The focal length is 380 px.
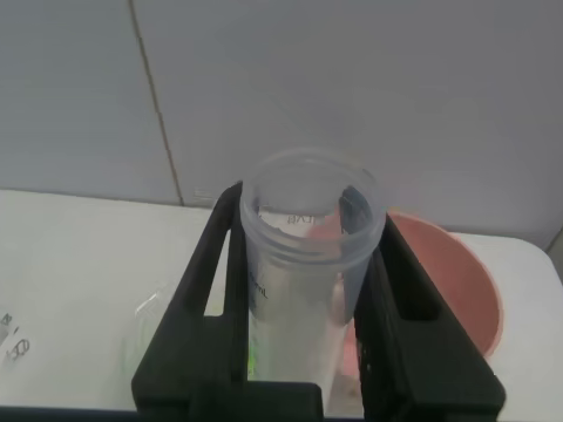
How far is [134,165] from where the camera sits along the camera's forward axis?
410 millimetres

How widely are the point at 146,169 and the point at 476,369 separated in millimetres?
398

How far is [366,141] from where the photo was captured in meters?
0.351

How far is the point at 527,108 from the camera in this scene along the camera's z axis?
31.1 cm

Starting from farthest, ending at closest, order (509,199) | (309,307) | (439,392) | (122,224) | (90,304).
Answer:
(122,224), (509,199), (90,304), (309,307), (439,392)

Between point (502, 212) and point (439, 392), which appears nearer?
point (439, 392)

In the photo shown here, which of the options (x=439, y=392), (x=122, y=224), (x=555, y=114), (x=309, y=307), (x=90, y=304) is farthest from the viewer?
(x=122, y=224)

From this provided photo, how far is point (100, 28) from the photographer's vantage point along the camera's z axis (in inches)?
12.19

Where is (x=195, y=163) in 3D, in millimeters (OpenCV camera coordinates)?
(-91, -50, 397)

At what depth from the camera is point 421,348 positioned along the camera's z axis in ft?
0.230

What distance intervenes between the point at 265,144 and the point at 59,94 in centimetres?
20.6

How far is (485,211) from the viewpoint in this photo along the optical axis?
0.390m

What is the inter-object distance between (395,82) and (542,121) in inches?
4.91

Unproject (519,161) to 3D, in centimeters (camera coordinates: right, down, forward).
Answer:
(21.1, -4.4, 34.6)

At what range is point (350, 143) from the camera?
35.5cm

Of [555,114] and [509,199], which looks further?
[509,199]

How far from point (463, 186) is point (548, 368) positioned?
0.166 metres

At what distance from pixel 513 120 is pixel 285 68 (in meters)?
0.192

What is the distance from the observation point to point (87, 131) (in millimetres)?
387

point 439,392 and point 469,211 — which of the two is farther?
point 469,211

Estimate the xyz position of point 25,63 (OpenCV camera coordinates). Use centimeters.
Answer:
(-23.7, -13.6, 34.1)

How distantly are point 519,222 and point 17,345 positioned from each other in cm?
48.7

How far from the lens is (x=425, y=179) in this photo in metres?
0.373
